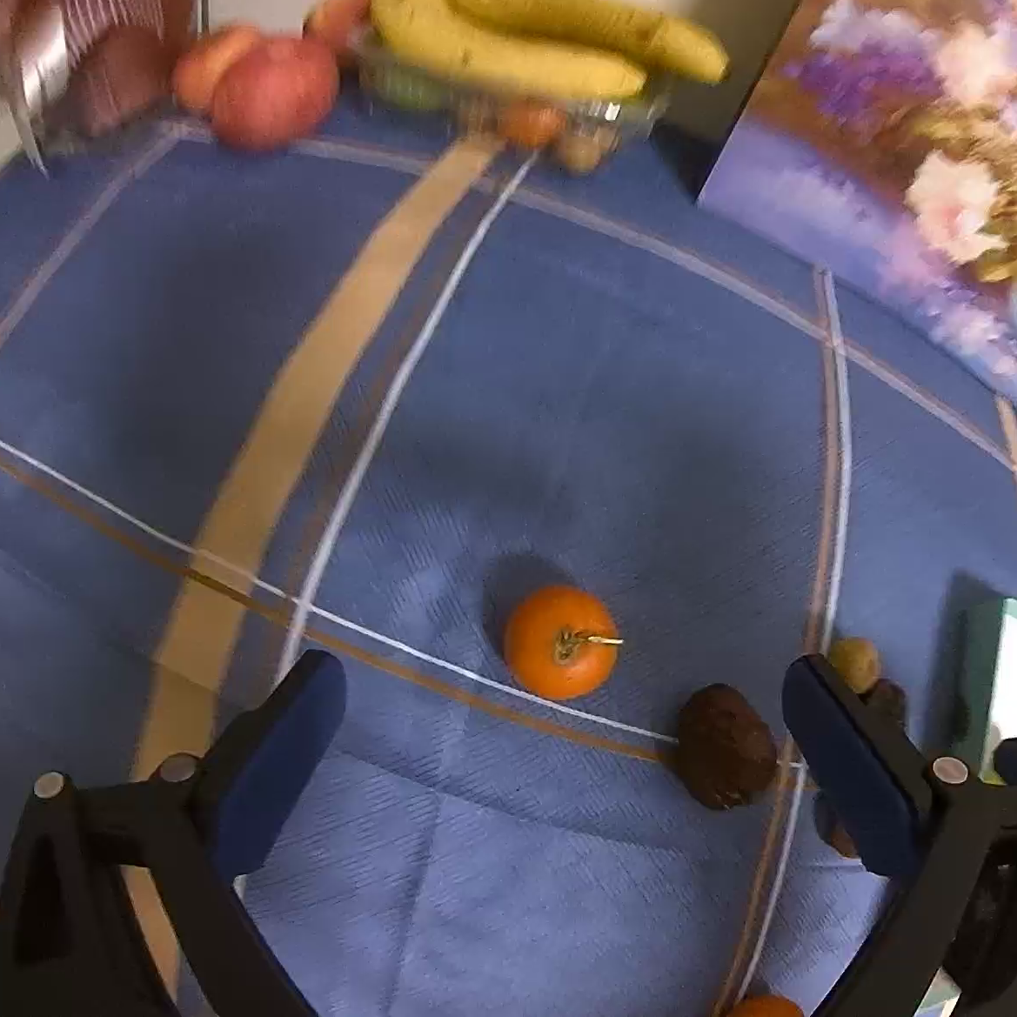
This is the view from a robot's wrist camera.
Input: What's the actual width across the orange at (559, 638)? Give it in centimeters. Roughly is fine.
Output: 3 centimeters
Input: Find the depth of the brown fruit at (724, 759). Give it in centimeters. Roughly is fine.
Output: 15 centimeters
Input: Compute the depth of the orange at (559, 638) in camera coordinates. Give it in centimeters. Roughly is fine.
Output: 15 centimeters
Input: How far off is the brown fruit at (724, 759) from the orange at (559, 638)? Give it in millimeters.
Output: 69 millimeters
